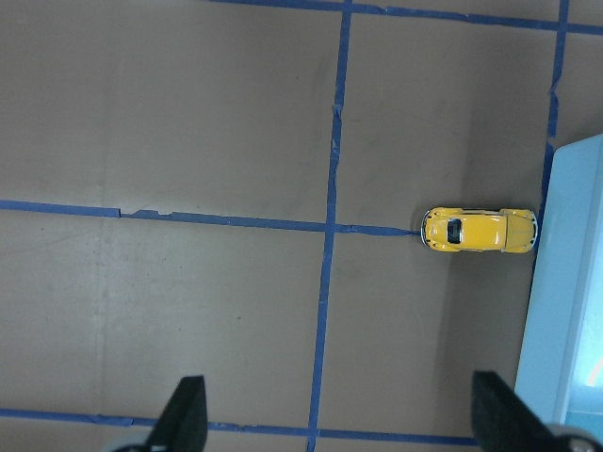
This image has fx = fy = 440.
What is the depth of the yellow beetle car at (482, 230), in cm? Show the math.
True span ≈ 12.3 cm
Edge pixels: (421, 229), (537, 232)
Span in the image = √((537 − 421)² + (232 − 229)²) = 116 px
Distance = focal length × true span / span in the image = 440 × 12.3 / 116 = 46.7 cm
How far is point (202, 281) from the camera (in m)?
0.490
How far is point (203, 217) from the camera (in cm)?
48.4
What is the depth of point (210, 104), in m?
0.474
